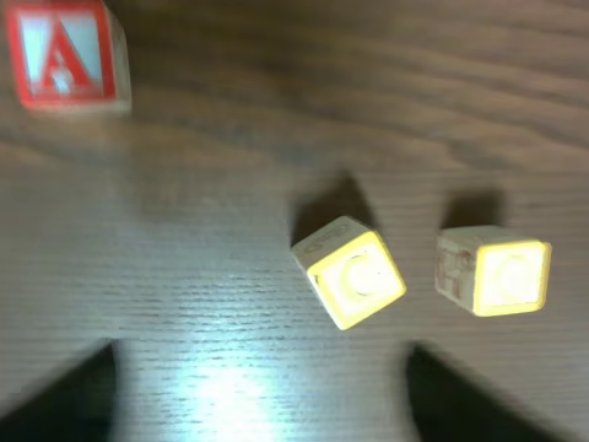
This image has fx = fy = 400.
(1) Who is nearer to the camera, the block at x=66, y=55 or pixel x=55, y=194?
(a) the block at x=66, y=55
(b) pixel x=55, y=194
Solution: a
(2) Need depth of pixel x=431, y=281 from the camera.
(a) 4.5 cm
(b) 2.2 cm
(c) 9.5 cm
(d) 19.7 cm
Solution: d
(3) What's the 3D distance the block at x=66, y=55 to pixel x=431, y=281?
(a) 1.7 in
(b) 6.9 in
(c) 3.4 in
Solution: b
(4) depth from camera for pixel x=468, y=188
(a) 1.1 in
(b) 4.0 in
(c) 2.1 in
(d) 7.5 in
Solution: d
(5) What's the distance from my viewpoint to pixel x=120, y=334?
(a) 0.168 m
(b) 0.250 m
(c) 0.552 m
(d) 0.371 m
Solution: a
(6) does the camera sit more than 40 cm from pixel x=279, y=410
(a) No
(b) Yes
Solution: a
